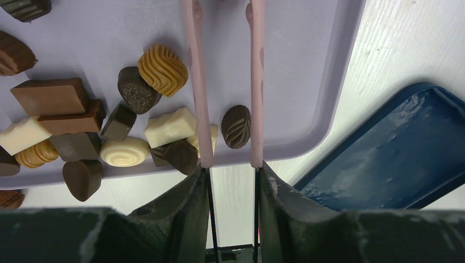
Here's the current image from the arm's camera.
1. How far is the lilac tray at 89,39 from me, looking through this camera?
Roughly 14.5 cm from the viewpoint.
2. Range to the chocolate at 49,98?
Looks like 14.9 cm.
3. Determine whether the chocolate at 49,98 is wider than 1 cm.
yep
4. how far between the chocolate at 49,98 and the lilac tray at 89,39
Estimated: 4.6 cm.
